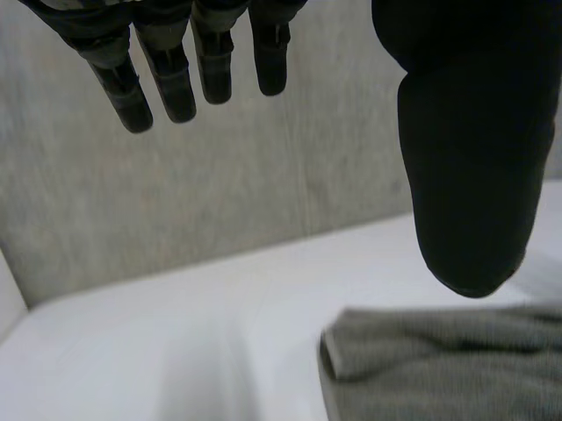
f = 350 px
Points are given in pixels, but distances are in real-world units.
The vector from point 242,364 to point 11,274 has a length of 50cm.
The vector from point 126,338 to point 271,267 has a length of 26cm.
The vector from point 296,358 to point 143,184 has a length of 42cm.
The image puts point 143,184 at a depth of 64cm.
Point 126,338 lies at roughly 50cm from the camera.
